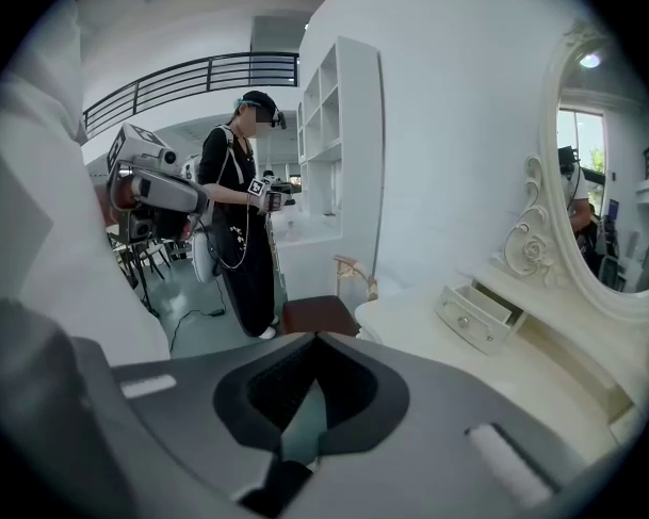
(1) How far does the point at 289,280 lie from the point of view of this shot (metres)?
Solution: 0.942 metres.
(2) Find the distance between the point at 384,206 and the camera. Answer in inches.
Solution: It's about 37.3 inches away.
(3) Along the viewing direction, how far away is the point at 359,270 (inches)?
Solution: 31.7 inches from the camera.
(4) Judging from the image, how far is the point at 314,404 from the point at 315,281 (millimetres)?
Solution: About 761 millimetres apart.
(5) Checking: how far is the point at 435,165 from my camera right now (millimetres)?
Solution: About 566 millimetres.
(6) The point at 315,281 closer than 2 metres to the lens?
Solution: yep
